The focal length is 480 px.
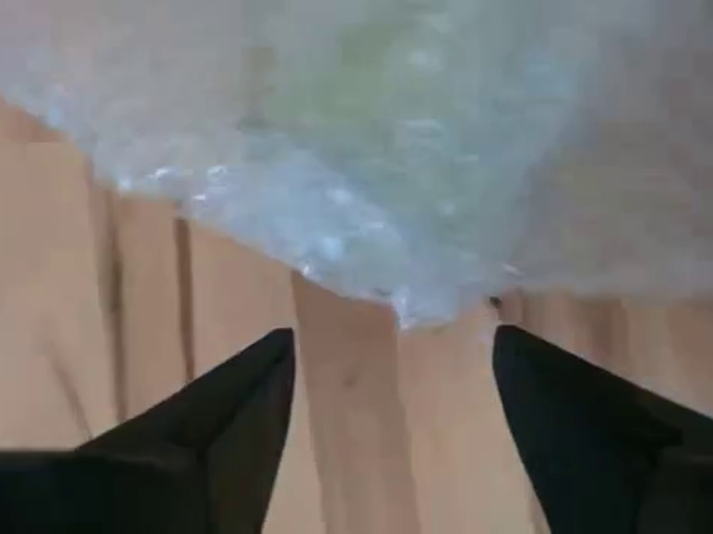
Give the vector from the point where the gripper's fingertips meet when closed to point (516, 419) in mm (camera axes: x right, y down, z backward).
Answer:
(21, 11, 13)

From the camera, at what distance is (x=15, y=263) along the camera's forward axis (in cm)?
21.8

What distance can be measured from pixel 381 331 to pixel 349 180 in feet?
0.235

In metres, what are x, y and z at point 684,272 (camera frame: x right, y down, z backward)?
(0.156, 0.002, -0.227)

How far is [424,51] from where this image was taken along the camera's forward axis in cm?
22.9

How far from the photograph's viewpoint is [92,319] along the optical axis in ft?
0.715

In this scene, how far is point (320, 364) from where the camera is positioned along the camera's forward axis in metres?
0.220

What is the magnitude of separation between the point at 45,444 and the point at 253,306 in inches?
4.37

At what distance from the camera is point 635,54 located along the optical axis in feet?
0.759

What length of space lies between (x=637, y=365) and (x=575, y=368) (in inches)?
6.84

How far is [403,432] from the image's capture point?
0.721ft

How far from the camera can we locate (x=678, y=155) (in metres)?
0.229

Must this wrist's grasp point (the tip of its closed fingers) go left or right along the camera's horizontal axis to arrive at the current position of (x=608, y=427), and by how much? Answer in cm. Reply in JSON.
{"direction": "right", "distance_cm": 2.4}

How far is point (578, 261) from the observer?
0.226 m

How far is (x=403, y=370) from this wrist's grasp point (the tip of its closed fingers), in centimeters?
11.6

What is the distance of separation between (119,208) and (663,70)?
0.266m

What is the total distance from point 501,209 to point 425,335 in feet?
0.226

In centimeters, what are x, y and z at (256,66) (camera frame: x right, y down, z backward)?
(-4.7, -9.4, -22.6)

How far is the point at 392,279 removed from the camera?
224 millimetres

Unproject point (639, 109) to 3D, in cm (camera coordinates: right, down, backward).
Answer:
(13.6, -7.6, -23.0)

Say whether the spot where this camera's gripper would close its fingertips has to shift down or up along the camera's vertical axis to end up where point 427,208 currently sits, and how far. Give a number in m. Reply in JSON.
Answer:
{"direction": "up", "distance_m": 0.046}

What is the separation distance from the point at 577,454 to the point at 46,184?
0.783 ft
